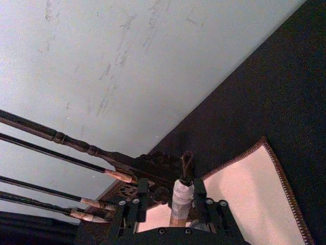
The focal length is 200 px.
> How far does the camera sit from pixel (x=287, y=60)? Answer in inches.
The depth is 9.8 in.
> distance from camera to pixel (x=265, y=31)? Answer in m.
Around 0.295 m.
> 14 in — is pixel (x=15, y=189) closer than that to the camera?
No
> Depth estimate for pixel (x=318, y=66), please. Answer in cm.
I'd estimate 21.0 cm.
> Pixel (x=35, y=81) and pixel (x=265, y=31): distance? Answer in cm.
About 40.3 cm.
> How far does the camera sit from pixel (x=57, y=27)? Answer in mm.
Close to 297 mm.
